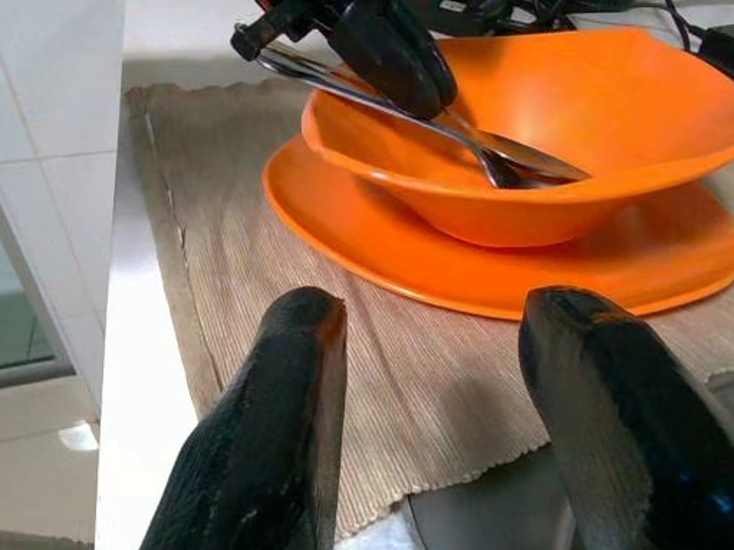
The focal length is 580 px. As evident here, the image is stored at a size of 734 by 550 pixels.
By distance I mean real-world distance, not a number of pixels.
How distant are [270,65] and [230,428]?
0.808ft

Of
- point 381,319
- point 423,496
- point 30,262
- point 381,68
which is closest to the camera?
point 423,496

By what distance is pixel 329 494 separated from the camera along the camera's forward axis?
0.08 metres

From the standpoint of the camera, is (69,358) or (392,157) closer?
(392,157)

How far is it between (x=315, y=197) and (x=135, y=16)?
0.40 m

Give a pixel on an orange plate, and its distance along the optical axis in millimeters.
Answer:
[652,275], 248 millimeters

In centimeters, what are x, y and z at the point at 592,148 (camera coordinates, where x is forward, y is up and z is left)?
(30.6, 6.9, -12.3)

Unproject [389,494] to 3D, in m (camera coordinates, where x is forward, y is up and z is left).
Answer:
(0.168, -0.063, -0.007)

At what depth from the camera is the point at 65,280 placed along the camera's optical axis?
3.037 ft

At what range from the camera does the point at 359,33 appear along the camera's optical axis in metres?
0.26

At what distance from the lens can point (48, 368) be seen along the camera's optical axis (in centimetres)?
120.7

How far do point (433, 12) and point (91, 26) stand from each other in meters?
0.45

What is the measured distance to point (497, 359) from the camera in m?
0.21

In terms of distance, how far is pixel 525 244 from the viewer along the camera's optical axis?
0.797 feet

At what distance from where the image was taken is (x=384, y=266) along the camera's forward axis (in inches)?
9.55

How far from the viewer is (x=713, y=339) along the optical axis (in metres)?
0.22

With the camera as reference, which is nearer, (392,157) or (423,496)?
(423,496)

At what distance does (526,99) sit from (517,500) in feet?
0.74
